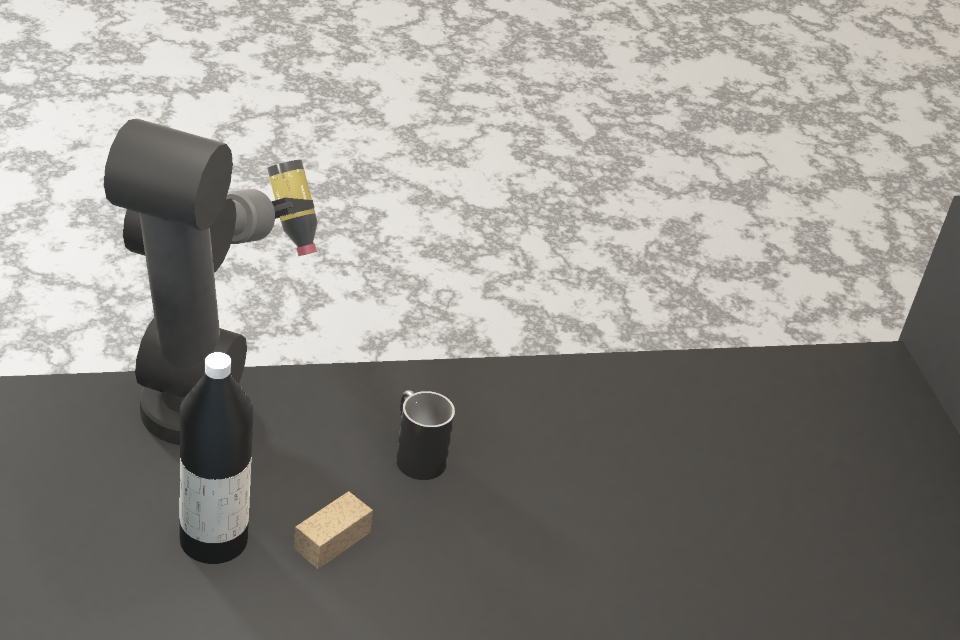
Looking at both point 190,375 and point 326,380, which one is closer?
point 190,375

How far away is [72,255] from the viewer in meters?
3.803

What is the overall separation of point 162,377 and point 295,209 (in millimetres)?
359

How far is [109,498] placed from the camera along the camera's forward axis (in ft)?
6.815

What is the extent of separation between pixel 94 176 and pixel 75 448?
205.0 cm

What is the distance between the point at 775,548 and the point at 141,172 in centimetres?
99.7

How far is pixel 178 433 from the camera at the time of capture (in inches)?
84.61

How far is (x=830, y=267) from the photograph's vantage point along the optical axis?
13.648ft

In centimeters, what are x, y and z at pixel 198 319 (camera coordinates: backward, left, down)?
(-203.7, 36.7, -0.1)

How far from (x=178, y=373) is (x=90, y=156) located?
7.136ft

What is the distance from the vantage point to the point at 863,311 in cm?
402.8

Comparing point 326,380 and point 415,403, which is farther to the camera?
point 326,380

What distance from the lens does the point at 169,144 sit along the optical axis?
183.8 cm

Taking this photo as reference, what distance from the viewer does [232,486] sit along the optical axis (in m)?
1.933

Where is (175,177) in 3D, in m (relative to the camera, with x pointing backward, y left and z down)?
(-1.825, 0.356, -0.167)

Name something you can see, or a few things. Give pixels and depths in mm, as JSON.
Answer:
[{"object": "mug", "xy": [424, 434], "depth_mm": 2120}]

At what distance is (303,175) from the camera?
2.419 meters
